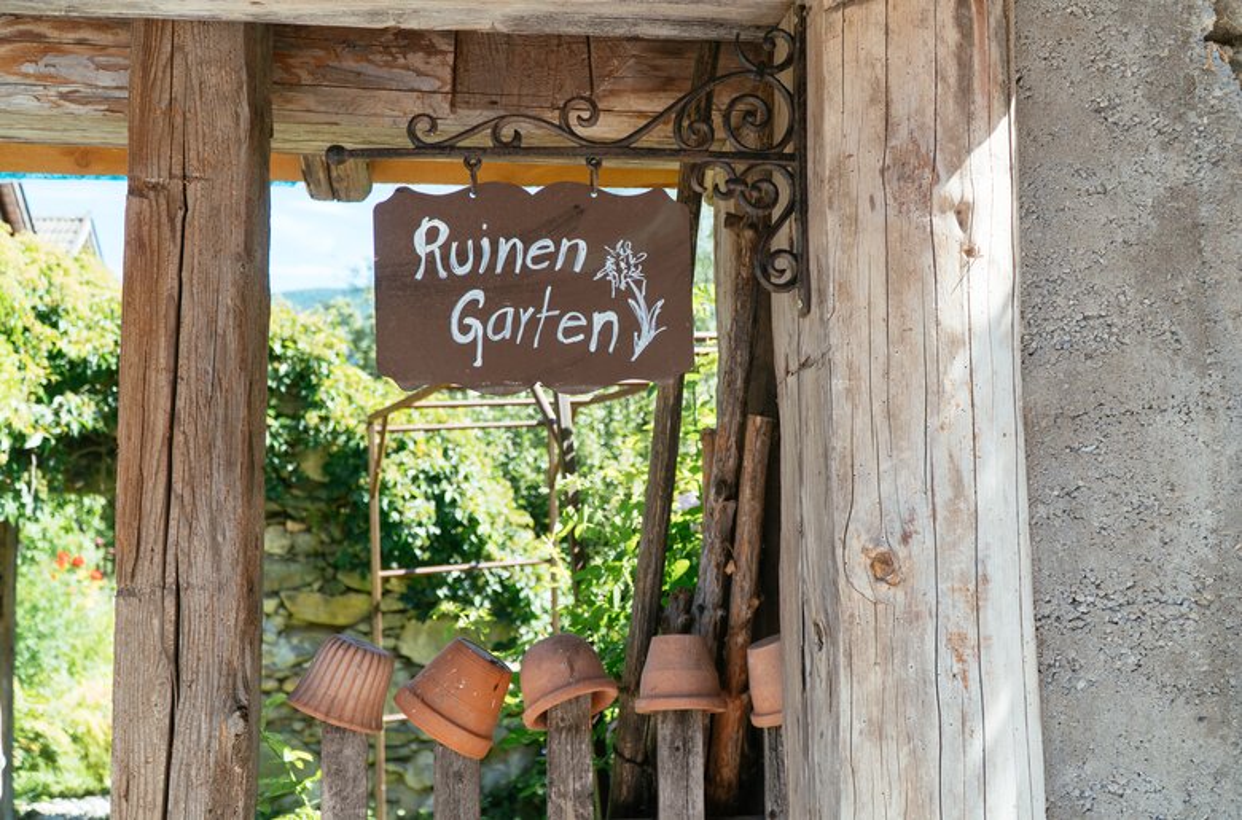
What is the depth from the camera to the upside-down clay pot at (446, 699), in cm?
214.5
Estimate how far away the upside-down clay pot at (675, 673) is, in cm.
213.5
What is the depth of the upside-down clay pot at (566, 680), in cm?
213.3
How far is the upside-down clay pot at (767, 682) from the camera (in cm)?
207.8
